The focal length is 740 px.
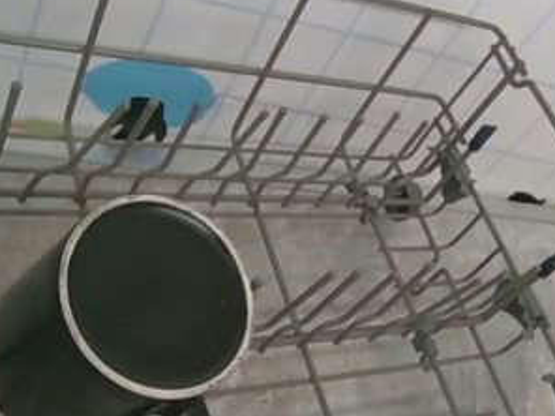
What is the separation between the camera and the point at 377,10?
19.71 inches

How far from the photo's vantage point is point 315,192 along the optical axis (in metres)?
0.556

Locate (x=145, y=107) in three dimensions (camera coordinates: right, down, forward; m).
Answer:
(-0.090, -0.068, 0.523)

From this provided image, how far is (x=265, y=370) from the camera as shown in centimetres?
44.0

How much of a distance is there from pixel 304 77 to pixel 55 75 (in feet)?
0.528

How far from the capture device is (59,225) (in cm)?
45.0

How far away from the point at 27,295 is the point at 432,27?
0.351 m

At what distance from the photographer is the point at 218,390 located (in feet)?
1.362

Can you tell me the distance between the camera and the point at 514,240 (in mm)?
637

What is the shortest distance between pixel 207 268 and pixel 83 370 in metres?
0.064

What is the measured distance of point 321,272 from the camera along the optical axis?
514 mm

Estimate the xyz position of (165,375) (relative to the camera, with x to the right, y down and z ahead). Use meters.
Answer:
(-0.040, 0.060, 0.265)

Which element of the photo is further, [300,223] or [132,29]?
[300,223]

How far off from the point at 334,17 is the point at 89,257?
0.959ft

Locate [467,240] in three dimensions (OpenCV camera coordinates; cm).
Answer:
(16.1, 2.8, 61.0)

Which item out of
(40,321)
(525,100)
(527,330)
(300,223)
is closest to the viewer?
(40,321)

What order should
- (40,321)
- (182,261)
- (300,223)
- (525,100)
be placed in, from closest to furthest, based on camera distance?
(40,321)
(182,261)
(300,223)
(525,100)

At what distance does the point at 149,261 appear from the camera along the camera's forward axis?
0.282 meters

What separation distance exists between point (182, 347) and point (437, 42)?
1.133ft

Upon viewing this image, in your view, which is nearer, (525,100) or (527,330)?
(527,330)

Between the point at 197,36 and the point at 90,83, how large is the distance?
0.078m

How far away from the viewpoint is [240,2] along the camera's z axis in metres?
0.475

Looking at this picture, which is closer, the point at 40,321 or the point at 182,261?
the point at 40,321
